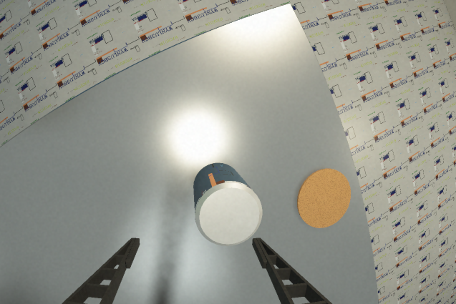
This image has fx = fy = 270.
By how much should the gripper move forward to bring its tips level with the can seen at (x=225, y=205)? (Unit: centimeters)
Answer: Approx. 8.1 cm.
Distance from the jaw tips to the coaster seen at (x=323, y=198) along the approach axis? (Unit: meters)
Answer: Approx. 0.202 m.
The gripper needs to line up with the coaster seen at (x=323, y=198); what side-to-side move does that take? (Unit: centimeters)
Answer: Right: 19.3 cm.
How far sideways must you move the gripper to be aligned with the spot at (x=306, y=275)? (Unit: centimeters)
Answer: Right: 18.6 cm.
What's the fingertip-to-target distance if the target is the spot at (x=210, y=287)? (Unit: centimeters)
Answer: Approx. 27.2 cm.
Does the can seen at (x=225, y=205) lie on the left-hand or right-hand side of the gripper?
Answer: Right.
